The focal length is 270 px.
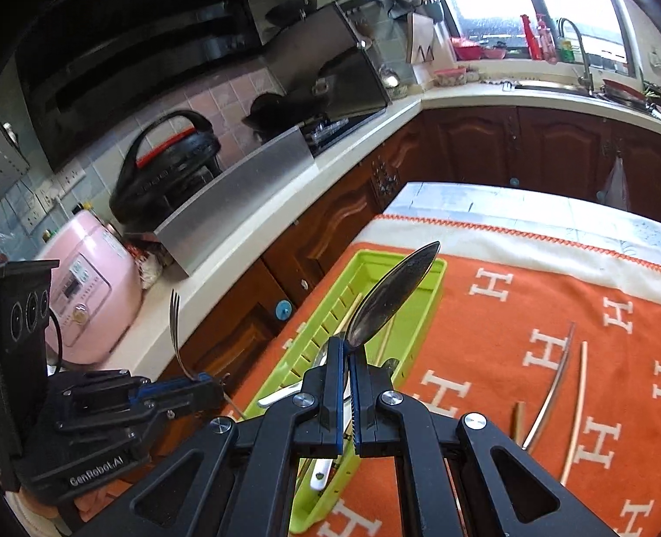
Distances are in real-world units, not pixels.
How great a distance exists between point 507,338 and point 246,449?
0.26 metres

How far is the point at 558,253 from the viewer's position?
0.837 feet

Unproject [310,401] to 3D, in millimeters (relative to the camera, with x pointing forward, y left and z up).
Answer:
(75, 7, -41)

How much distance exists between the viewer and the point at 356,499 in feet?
0.55

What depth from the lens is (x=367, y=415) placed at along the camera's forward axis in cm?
7.2

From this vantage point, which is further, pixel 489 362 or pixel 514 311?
pixel 514 311

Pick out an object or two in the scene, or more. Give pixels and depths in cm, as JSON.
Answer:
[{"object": "worktop", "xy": [505, 203], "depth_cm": 37.4}, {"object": "metal spoon", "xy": [390, 298], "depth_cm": 11.5}]

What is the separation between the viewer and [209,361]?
1.262ft

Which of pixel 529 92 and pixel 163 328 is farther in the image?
pixel 529 92

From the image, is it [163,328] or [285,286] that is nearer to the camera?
[163,328]

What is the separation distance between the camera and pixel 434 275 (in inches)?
11.38

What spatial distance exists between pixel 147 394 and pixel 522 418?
0.28m

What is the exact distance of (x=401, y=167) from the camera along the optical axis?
755 millimetres

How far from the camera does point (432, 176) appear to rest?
944 millimetres

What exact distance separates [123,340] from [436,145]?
110.5cm

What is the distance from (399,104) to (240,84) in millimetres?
625

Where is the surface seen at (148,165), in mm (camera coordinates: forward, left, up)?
(413, 362, 209)

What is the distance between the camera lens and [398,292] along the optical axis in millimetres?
115
